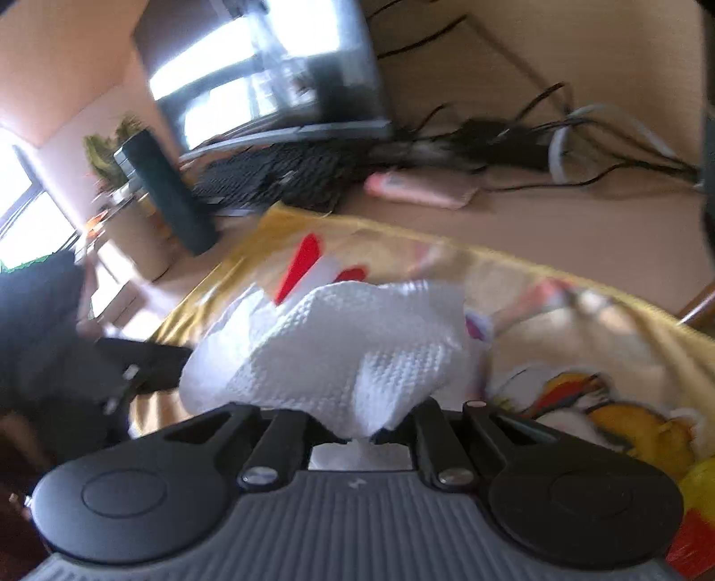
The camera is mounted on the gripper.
Judging by eye, the spot at (265, 241) is 40.6 centimeters from the camera.
Of the pair the spot at (194, 42) and the spot at (510, 430), the one farther out is the spot at (194, 42).
Taking depth into account, the spot at (609, 381) and the spot at (477, 166) are 28.0 centimeters apart.
The range from the camera to the spot at (477, 166) is 34.7 centimeters.
The z-distance from the camera to the spot at (609, 381) is 15.5 centimeters.
From the lens, the spot at (116, 368) is about 16.1 centimeters away.
The 3D distance between the spot at (323, 17) and the spot at (510, 430) comes to 34.4 centimeters.
The camera is separated from the spot at (323, 17) by 22.8 centimeters.
